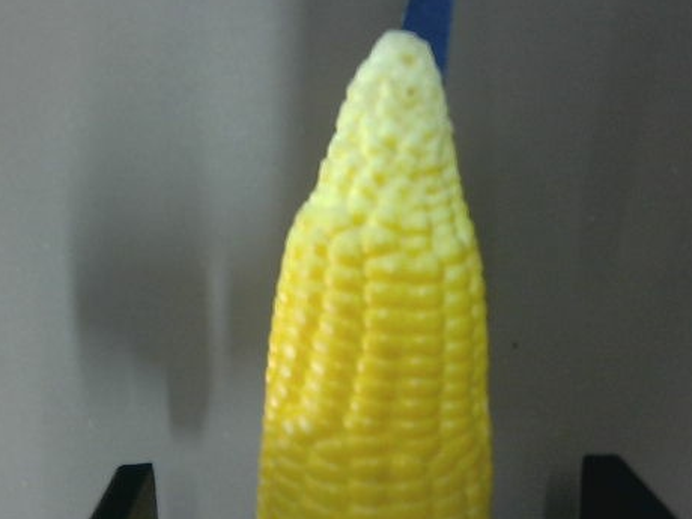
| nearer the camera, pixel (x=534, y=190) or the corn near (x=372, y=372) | The corn near (x=372, y=372). |
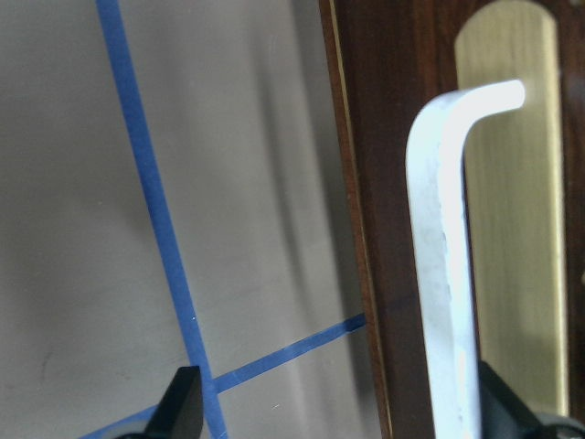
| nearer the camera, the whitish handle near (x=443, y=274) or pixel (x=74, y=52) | The whitish handle near (x=443, y=274). |
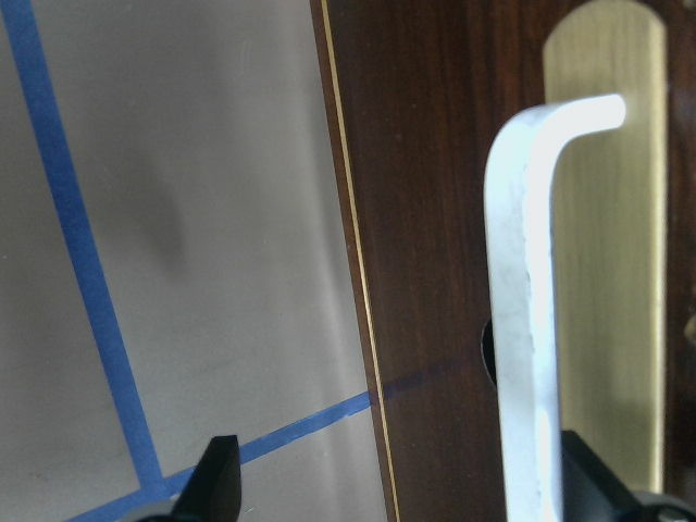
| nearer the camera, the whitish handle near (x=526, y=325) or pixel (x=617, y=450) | The whitish handle near (x=526, y=325). |
